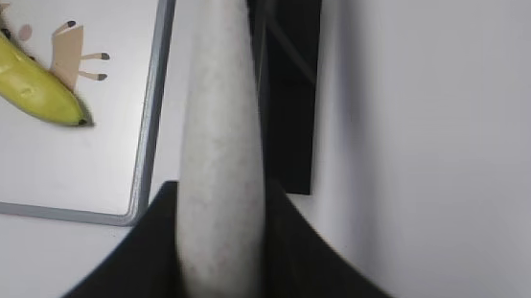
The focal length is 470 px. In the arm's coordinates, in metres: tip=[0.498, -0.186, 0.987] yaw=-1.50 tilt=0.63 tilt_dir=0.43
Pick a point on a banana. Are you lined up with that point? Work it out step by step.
Banana: at (4, 67)
Going straight down, the gripper lands at: (221, 218)
Offset right in the image ≈ -0.188 m
Offset up in the image ≈ 0.094 m
Image right, in the arm's axes = (cos(yaw), sin(yaw)) = (cos(-1.50), sin(-1.50)) = (0.071, -0.997)
Image up, in the arm's axes = (-sin(yaw), cos(yaw)) = (0.997, 0.071)
Move = offset right * image right + offset up * image up = -0.188 * (0.071, -0.997) + 0.094 * (0.997, 0.071) = (0.080, 0.194) m
New position = tip + move = (0.498, -0.186) + (0.080, 0.194) = (0.578, 0.008) m
Distance to move = sqrt(0.080^2 + 0.194^2) = 0.210 m
Lined up (within 0.02 m)? 0.210 >= 0.02, so no
